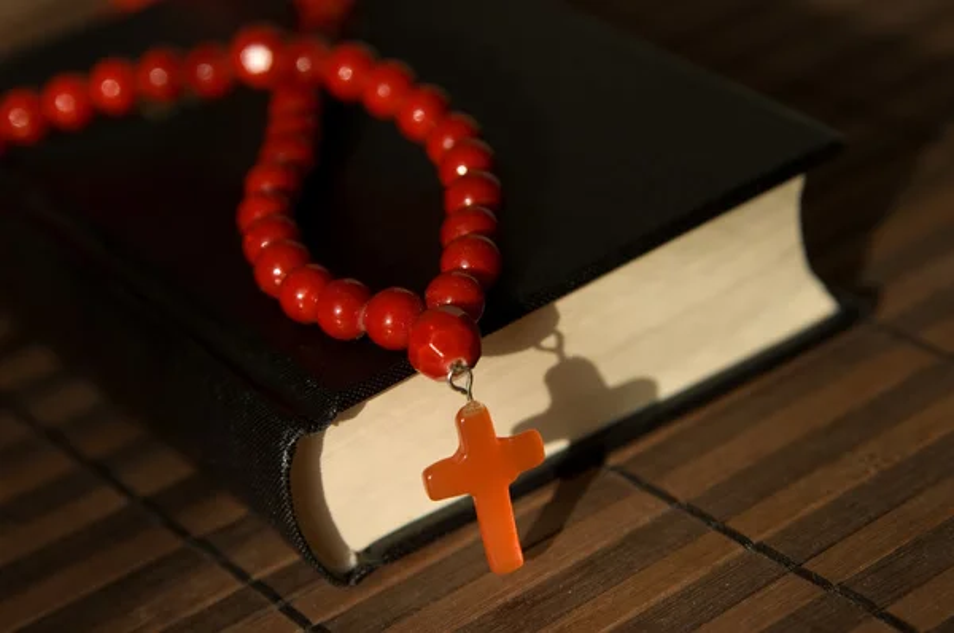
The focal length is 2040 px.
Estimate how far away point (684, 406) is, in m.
0.334
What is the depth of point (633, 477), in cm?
32.4
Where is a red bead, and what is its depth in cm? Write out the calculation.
Pixel: (442, 342)
Opposite edges: (411, 363), (473, 322)
Size in the image = sqrt((473 - 411)**2 + (363 - 322)**2) = 74 px
True size ~ 1.1 cm
Distance = focal length * true size / size in the image = 2040 * 1.1 / 74 = 30.3 cm
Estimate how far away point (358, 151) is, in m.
0.365
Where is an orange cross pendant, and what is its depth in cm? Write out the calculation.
Pixel: (487, 481)
Opposite edges: (474, 403), (503, 573)
Size in the image = sqrt((503 - 474)**2 + (573 - 403)**2) = 172 px
True size ~ 2.6 cm
Distance = focal length * true size / size in the image = 2040 * 2.6 / 172 = 30.8 cm
